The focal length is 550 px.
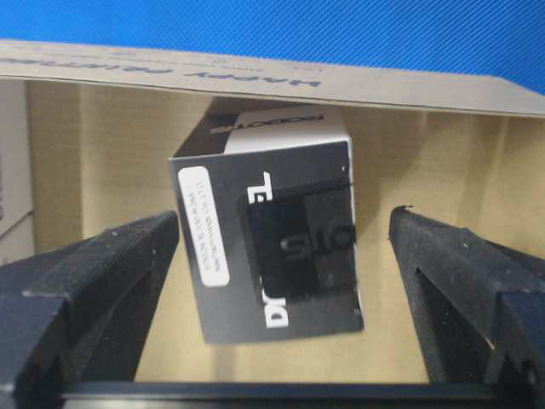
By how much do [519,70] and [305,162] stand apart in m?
0.093

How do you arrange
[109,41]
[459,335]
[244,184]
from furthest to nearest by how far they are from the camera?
[109,41] → [244,184] → [459,335]

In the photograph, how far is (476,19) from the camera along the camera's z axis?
18.1cm

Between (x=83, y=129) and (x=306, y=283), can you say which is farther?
(x=83, y=129)

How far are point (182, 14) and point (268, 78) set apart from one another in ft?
0.191

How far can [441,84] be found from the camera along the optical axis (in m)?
0.158

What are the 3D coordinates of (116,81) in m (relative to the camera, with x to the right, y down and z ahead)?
(-0.035, -0.030, 0.128)

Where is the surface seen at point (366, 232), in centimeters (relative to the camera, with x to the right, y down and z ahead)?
(3.7, 0.8, 20.8)

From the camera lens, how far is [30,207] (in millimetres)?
206

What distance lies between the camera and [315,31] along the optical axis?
18.5cm

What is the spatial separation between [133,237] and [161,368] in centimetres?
12.8

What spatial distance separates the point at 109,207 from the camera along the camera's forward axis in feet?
0.686

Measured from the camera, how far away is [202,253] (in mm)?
154

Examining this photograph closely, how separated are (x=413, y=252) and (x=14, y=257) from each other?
14.2 cm

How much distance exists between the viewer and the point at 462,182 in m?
0.200

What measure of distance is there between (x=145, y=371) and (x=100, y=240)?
0.431ft

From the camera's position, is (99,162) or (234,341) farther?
(99,162)

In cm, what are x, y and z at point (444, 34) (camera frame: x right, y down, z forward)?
(5.8, -5.9, 18.3)

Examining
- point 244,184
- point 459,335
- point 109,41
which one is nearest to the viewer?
point 459,335

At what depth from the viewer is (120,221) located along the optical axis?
211 mm

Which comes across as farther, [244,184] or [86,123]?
[86,123]

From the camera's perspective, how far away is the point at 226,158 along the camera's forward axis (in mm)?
145

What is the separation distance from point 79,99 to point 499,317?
158mm
